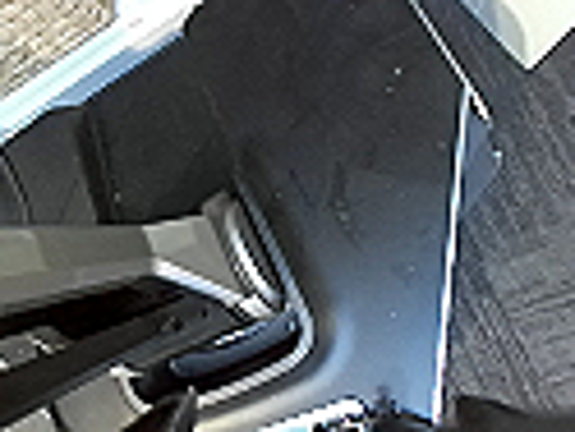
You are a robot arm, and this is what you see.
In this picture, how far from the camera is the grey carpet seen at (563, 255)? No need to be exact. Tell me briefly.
The depth is 0.62 meters.
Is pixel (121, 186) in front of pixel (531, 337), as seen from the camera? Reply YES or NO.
YES
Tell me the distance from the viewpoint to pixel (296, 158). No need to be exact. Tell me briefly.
The depth is 0.42 meters.
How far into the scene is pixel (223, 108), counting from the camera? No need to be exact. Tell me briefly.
Estimated at 0.45 meters.
